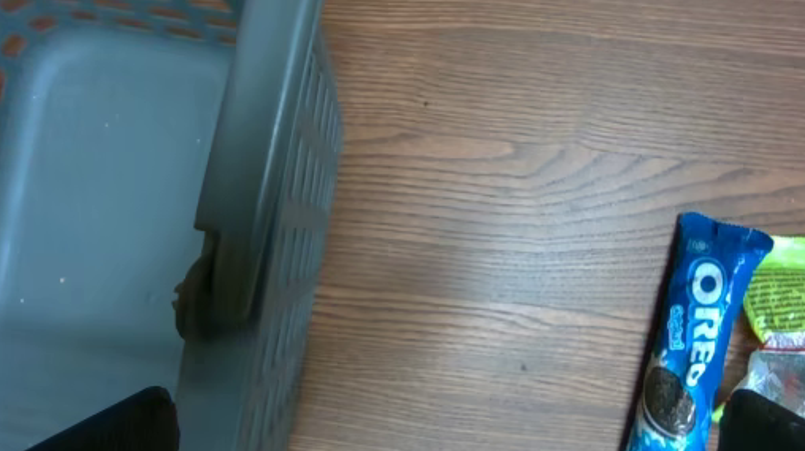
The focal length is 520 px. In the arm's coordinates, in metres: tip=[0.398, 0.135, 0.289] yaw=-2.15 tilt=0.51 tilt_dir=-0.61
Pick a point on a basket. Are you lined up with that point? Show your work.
Basket: at (138, 109)
Where the gripper would land: (430, 300)
Offset right in the image ≈ -0.213 m
Offset up in the image ≈ 0.136 m
Image right, in the arm's axes = (cos(yaw), sin(yaw)) = (cos(-2.15), sin(-2.15)) = (-0.547, -0.837)
Image up, in the arm's axes = (-sin(yaw), cos(yaw)) = (0.837, -0.547)
Move = offset right × image right + offset up × image up = -0.213 × (-0.547, -0.837) + 0.136 × (0.837, -0.547) = (0.230, 0.104) m
New position = tip + move = (0.398, 0.135) + (0.230, 0.104) = (0.628, 0.239) m
Distance to move = √(0.230² + 0.104²) = 0.252 m
Lined up (within 0.02 m)? 0.252 ≥ 0.02, so no
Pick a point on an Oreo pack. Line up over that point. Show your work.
Oreo pack: at (721, 249)
Where the gripper would land: (430, 300)
Offset right in the image ≈ 0.204 m
Offset up in the image ≈ 0.041 m
Image right, in the arm's axes = (cos(yaw), sin(yaw)) = (cos(-2.15), sin(-2.15)) = (-0.547, -0.837)
Image up, in the arm's axes = (-sin(yaw), cos(yaw)) = (0.837, -0.547)
Move = offset right × image right + offset up × image up = 0.204 × (-0.547, -0.837) + 0.041 × (0.837, -0.547) = (-0.077, -0.193) m
New position = tip + move = (0.398, 0.135) + (-0.077, -0.193) = (0.321, -0.058) m
Distance to move = √((-0.077)² + (-0.193)²) = 0.208 m
Lined up to begin with (within 0.02 m)? 0.208 ≥ 0.02, so no
